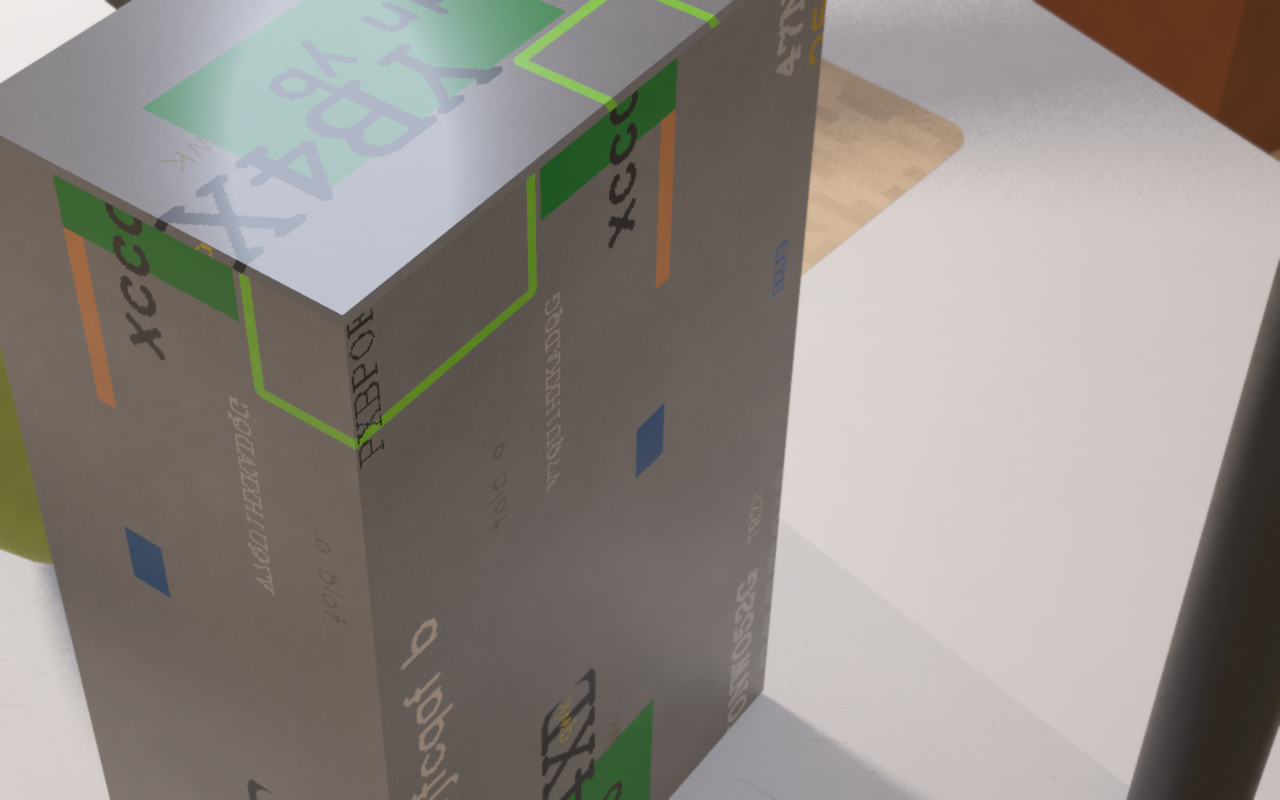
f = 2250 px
From this vantage point, how far off is the surface at (211, 139), in inches?
Seen from the camera, the surface at (211, 139) lies at a depth of 10.3 in.
In terms of distance from the camera, does the surface at (29, 285) exceed the surface at (6, 764)? Reply YES or NO.
NO
Depth reading at the surface at (275, 798), in inches?
Measured from the camera, the surface at (275, 798) is 12.6 in away.
Which one is farther, camera-wise: the surface at (417, 495) or the surface at (809, 556)?
Measured from the camera, the farther of the surface at (417, 495) and the surface at (809, 556) is the surface at (809, 556).
Find the depth of the surface at (313, 256). Answer in inches.
Along the camera's viewing axis, the surface at (313, 256) is 9.7 in out.
Please compute the straight-line distance between the surface at (417, 495) and the surface at (211, 139). Answer in inches.
The straight-line distance between the surface at (417, 495) and the surface at (211, 139) is 1.9 in.
